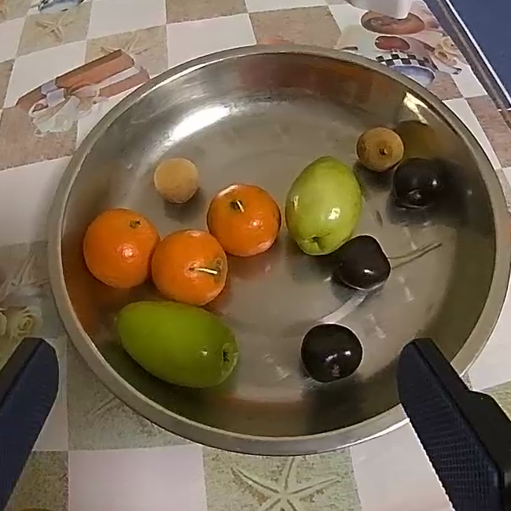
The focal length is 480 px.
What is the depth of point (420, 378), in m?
0.095
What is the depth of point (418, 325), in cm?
22.2
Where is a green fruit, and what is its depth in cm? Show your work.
Pixel: (185, 346)
Edge pixels: (117, 328), (236, 358)
Apparent size = sqrt((236 - 117)^2 + (358 - 328)^2) = 123 px
Real size: about 5.5 cm
Depth = focal length * real size / apparent size = 480 * 5.5 / 123 = 21.5 cm
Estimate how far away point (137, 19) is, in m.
0.376
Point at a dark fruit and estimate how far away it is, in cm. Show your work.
Pixel: (329, 346)
Edge pixels: (301, 356), (362, 347)
Apparent size = sqrt((362 - 301)^2 + (356 - 347)^2) = 62 px
Real size: about 2.7 cm
Depth = focal length * real size / apparent size = 480 * 2.7 / 62 = 20.9 cm
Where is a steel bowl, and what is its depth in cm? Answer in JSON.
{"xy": [250, 115], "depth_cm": 30.2}
